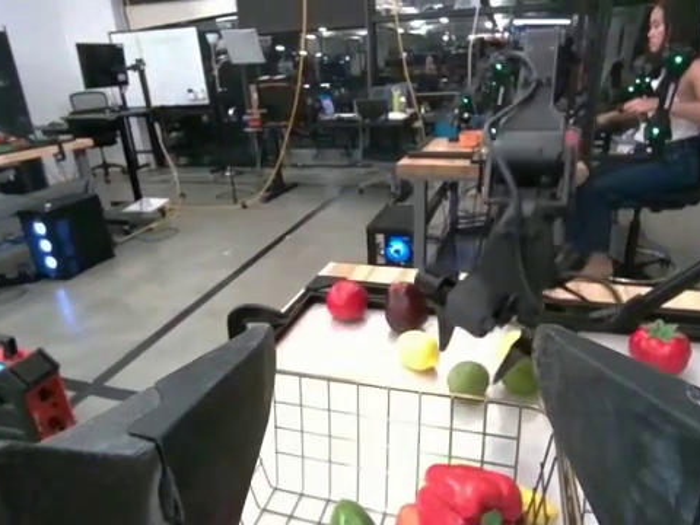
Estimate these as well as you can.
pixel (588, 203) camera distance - 2.2 metres.
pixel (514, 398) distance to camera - 0.6 metres.
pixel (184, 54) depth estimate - 4.5 metres.
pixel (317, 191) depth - 4.9 metres.
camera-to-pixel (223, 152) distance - 4.9 metres.
